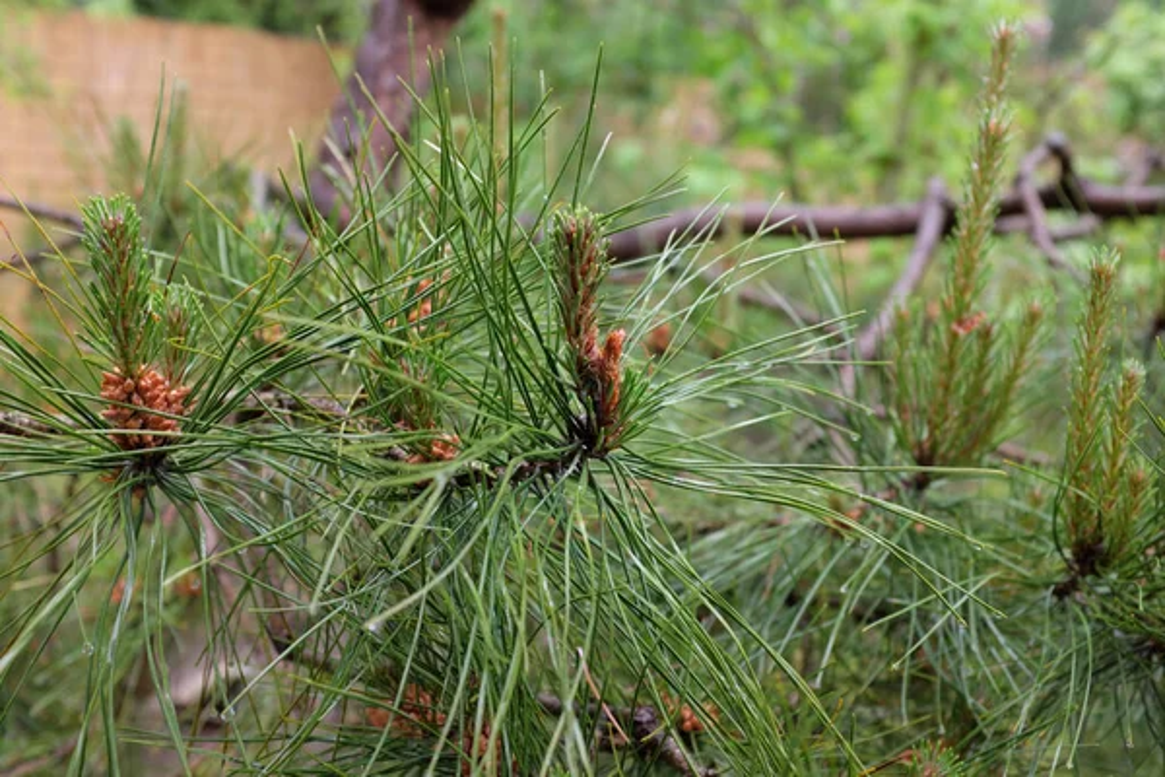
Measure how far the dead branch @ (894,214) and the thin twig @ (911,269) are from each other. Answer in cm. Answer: About 18.0 cm.
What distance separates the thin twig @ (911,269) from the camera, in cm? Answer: About 107.8 cm.
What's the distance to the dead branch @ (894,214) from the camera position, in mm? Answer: About 1250 mm.
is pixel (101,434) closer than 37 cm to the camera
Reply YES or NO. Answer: NO.
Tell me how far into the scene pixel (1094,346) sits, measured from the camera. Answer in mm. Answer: About 670 mm.
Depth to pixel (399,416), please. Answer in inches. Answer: About 25.5 in.
